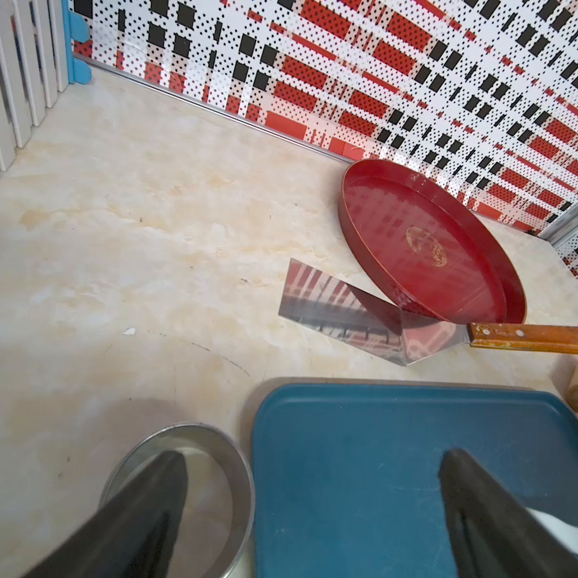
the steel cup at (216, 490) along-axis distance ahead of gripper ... 0.055 meters
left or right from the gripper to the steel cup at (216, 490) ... Left
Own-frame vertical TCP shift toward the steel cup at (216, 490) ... Down
